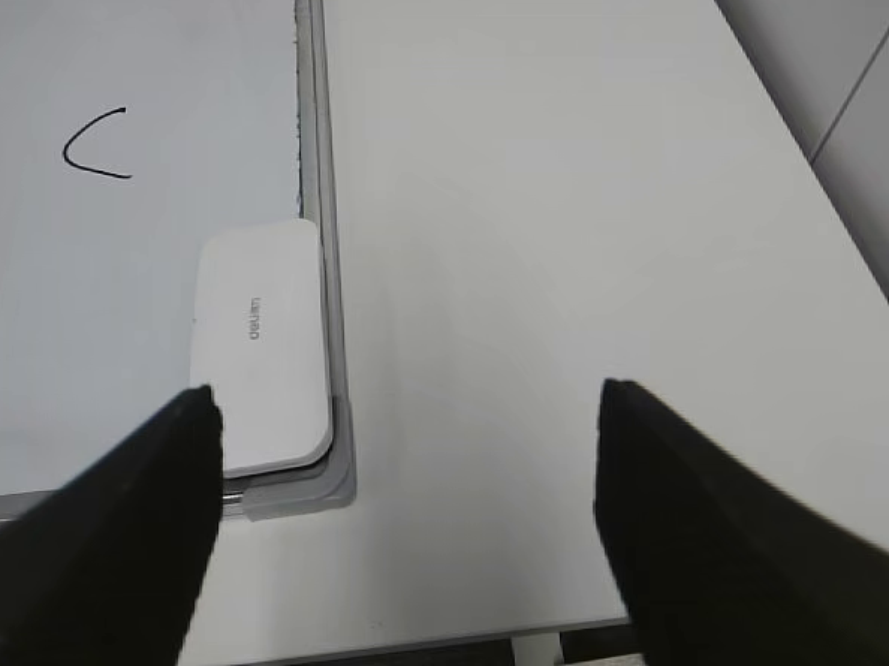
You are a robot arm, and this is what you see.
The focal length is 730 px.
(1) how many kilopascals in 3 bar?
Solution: 3 bar is 300 kilopascals.
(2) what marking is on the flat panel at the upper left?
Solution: a thin, bent black line
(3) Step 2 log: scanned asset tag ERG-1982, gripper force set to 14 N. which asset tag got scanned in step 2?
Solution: The asset tag scanned was ERG-1982.
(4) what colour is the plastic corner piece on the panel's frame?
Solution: The corner piece is grey.
(5) How far does the TCP still need to travel forward to reach the level of the eraser seen at <262, 343> in centimeters?
Solution: Approx. 19.4 centimeters
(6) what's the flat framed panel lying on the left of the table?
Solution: a whiteboard
(7) Would the gripper have to move left or right to meet the eraser seen at <262, 343>?
Solution: Left
